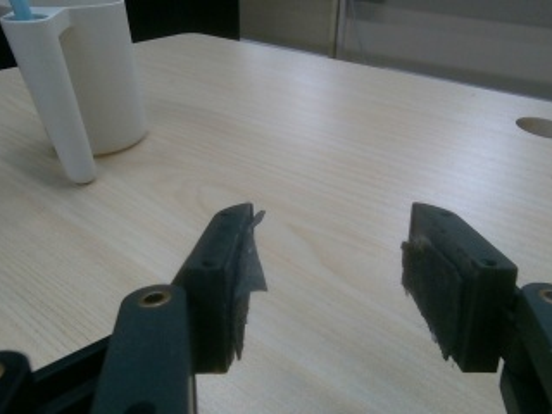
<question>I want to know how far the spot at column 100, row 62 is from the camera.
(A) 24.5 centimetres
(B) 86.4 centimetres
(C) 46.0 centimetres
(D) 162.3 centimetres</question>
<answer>A</answer>
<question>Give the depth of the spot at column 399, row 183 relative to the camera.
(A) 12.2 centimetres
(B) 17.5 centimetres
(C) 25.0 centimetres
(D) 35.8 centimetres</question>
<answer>C</answer>
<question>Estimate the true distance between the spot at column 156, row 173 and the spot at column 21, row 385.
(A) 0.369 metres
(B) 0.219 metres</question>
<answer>B</answer>
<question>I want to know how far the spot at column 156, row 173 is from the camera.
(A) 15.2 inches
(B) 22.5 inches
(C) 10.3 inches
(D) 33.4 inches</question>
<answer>C</answer>
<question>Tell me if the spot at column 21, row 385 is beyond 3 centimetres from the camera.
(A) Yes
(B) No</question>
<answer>A</answer>
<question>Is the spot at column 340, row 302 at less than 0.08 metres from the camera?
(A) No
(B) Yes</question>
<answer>A</answer>
